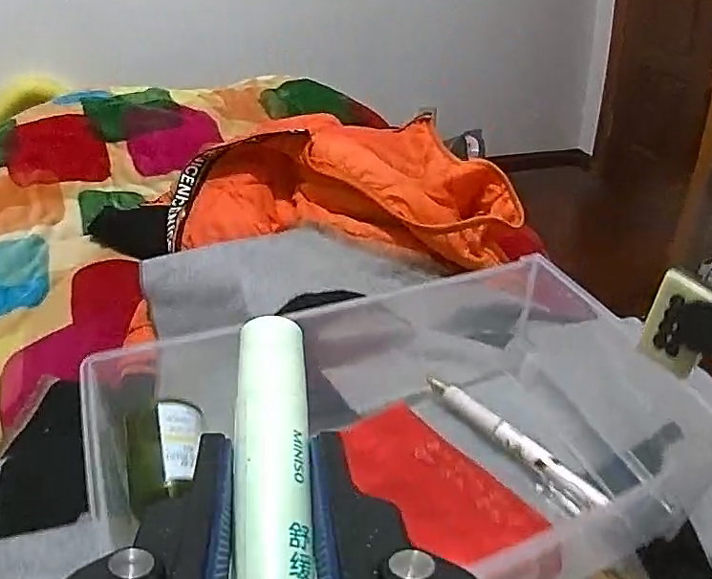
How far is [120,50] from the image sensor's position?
1.50 m

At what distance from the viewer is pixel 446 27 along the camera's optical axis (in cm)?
193.2

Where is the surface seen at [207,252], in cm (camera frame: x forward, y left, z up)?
(46.3, 11.9, 3.1)

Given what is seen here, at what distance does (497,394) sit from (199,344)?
182 mm

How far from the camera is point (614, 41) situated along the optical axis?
2.15m

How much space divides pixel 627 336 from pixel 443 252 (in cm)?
28.9

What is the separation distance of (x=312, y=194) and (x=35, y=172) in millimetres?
417

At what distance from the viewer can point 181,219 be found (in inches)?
23.08

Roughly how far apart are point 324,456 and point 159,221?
0.59 meters

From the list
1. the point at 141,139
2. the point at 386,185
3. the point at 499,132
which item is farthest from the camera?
the point at 499,132

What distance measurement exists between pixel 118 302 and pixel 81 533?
0.34 metres

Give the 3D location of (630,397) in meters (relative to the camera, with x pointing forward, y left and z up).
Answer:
(0.280, -0.145, -0.054)

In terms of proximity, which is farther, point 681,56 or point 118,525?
point 681,56

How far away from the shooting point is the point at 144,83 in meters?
1.59

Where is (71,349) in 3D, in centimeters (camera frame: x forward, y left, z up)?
(48.2, 25.5, -5.4)

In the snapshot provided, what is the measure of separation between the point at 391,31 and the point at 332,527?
1.99 m

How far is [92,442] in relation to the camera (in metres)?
0.21

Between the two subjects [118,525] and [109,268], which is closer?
[118,525]

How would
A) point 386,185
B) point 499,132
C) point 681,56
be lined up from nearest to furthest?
point 386,185
point 681,56
point 499,132

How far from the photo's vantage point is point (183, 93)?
0.94 m

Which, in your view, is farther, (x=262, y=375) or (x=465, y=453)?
(x=465, y=453)

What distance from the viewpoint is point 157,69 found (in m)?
1.58

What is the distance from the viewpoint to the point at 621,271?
1.82 m
